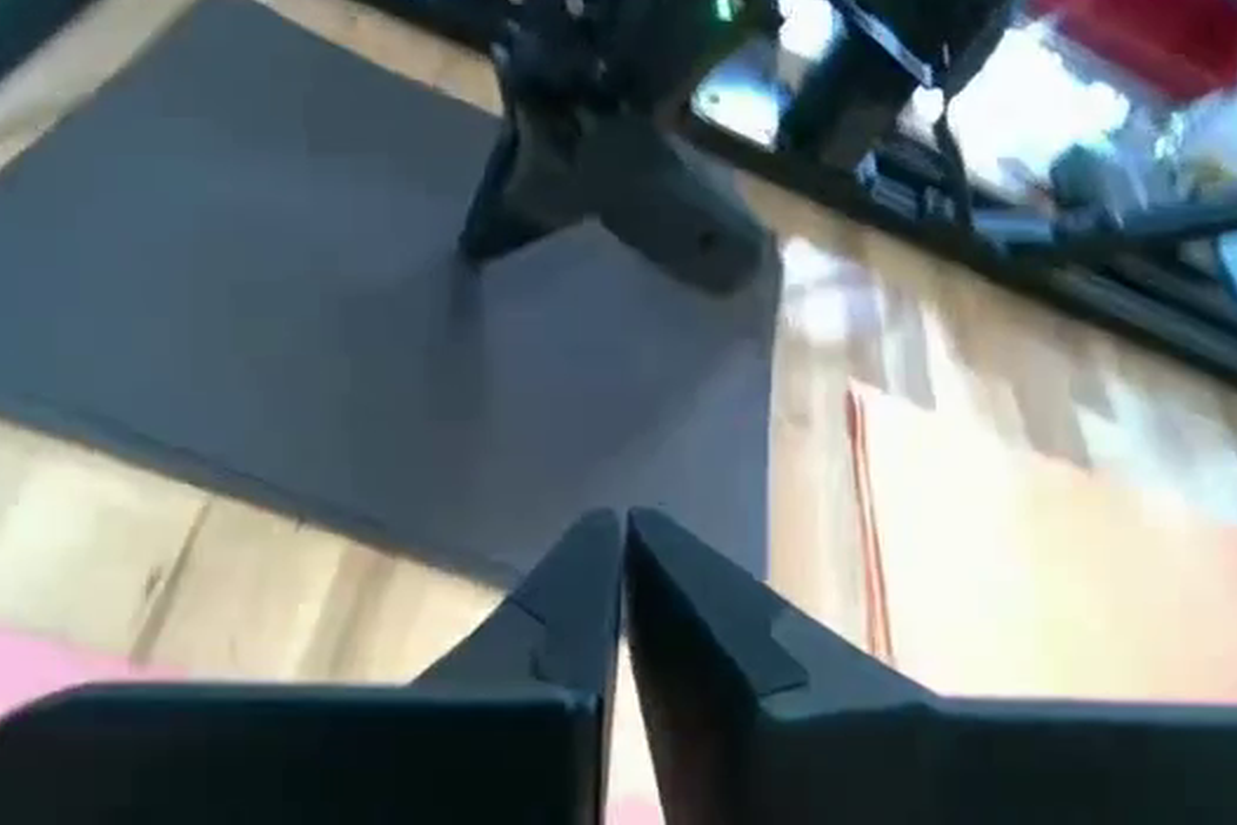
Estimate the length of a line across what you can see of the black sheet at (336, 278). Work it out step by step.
Real span ≈ 29.4 cm
Opposite edges: (10, 166), (764, 425)
Apparent span = sqrt((764 - 10)^2 + (425 - 166)^2) = 797 px
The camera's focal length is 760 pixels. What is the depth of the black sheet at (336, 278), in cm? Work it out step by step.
Distance from the camera = focal length * real span / apparent span = 760 * 29.4 / 797 = 28.0 cm
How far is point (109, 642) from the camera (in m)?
0.196
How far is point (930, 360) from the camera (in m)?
0.382
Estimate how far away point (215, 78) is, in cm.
31.4
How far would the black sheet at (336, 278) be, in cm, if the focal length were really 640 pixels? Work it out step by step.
Distance from the camera = focal length * real span / apparent span = 640 * 29.4 / 797 = 23.6 cm
